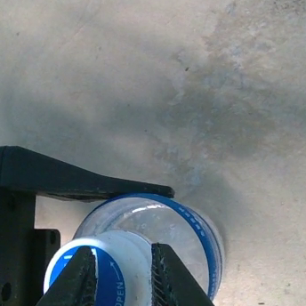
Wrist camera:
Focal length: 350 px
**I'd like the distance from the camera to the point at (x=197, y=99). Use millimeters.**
268

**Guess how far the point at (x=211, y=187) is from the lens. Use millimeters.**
256

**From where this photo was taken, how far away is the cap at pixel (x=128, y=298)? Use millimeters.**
96

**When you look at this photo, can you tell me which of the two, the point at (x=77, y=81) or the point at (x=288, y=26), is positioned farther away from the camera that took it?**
point at (x=77, y=81)

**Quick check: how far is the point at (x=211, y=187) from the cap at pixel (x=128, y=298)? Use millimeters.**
167

